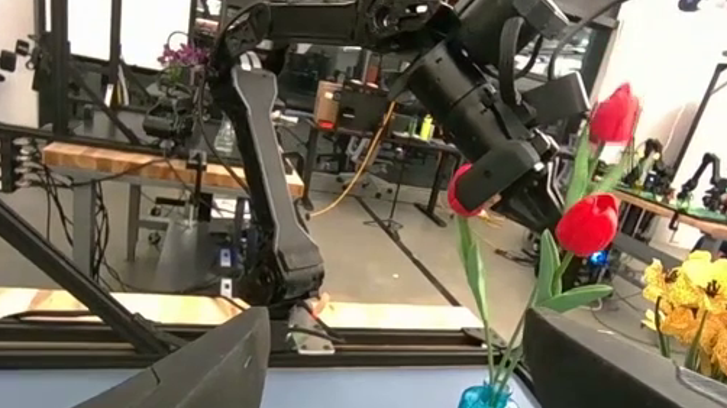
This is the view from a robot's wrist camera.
The red tulip-like bud at (587, 227) within 40 cm of the fingers' ends? Write 1 for yes and 0 for no.

1

